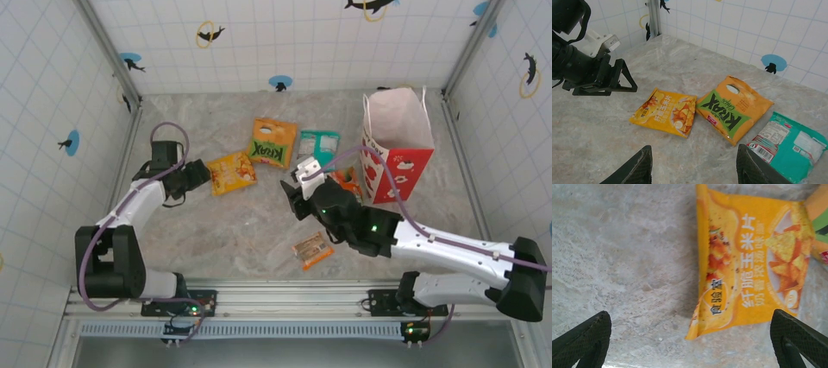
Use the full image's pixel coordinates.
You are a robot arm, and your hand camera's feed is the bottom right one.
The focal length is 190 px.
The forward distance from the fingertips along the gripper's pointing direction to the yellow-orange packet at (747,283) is 8 centimeters.
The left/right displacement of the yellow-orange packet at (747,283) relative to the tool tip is 6 centimeters right.
